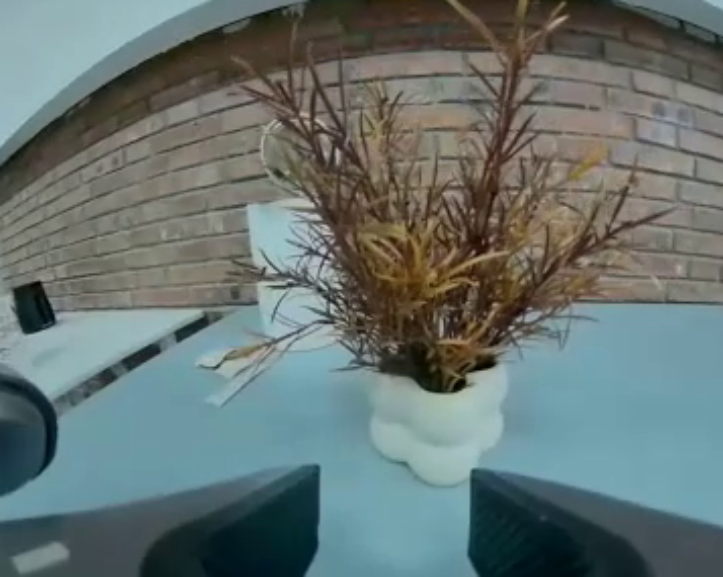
does the pot located at [438, 420] sit further than 400 millimeters away from the lens
=> no
Find the difference in distance from the camera, the spot at pixel [181, 92] versus the spot at pixel [286, 365]. No need to be exact.
=> 254 millimeters
Estimate the camera's range to the spot at pixel [173, 442]. No need to be exact.
=> 247 millimeters
